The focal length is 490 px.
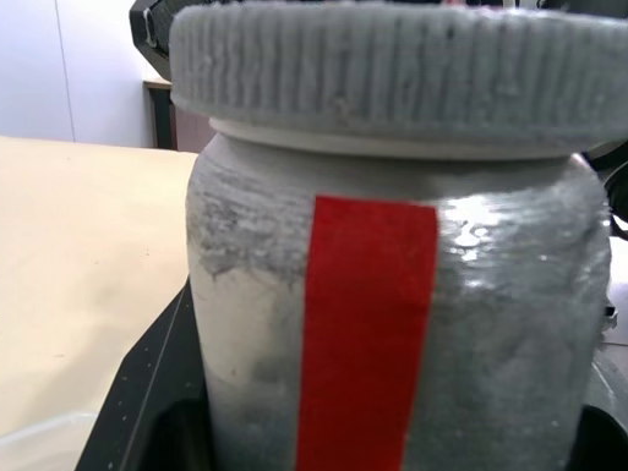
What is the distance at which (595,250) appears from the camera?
0.211 feet

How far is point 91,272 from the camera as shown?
1.413 ft

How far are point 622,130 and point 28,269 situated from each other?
18.67 inches

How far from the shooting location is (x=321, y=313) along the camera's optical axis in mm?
62

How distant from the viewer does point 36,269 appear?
1.415ft

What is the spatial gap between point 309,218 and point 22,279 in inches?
17.11

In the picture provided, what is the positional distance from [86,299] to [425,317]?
0.388m

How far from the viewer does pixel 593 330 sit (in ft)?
0.211

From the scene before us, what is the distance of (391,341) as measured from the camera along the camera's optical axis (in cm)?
6.2

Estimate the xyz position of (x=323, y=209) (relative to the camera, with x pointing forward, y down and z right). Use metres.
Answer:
(0.061, -0.003, 0.001)

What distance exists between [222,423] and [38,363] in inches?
12.50

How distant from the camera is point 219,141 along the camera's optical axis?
0.219 feet

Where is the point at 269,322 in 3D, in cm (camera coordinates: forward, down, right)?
(6.3, 1.1, -0.6)

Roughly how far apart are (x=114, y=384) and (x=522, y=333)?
0.053 meters

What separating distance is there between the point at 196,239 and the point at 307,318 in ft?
0.061

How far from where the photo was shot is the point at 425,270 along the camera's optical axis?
6.0cm

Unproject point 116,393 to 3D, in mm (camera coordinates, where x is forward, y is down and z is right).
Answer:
(61, 20, -25)

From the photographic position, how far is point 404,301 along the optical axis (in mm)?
61
